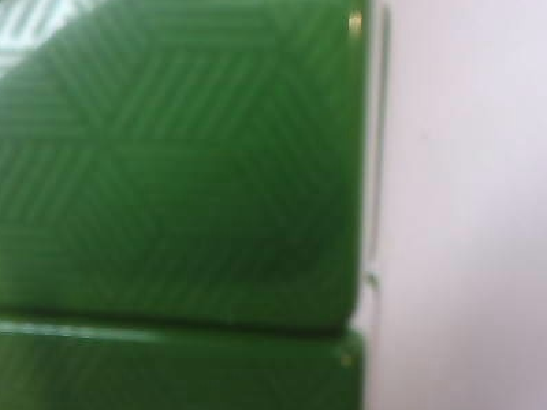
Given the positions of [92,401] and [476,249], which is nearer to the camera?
[92,401]

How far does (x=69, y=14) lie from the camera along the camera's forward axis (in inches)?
1.95

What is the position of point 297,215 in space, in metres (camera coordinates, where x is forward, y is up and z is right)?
(0.051, -0.001, 0.002)

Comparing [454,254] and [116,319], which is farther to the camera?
[454,254]

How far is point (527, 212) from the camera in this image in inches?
3.54

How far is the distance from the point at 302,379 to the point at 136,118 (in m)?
0.027

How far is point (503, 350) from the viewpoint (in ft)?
0.311

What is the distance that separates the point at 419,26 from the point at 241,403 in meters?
0.059

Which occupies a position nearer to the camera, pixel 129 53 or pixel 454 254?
pixel 129 53

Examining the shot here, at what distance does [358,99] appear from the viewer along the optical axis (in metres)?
0.048

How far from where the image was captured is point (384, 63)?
0.295 ft

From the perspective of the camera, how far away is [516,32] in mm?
86

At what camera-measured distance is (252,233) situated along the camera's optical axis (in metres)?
0.052

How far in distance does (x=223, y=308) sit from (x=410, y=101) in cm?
5.0

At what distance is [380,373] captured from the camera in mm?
100

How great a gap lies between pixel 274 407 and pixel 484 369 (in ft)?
0.173

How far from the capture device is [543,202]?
3.51 inches

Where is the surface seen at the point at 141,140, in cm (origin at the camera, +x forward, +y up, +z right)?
(5.0, 0.5, -1.0)

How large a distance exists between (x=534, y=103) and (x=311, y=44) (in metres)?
0.053

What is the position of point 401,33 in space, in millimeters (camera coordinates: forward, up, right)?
(89, 24, 18)
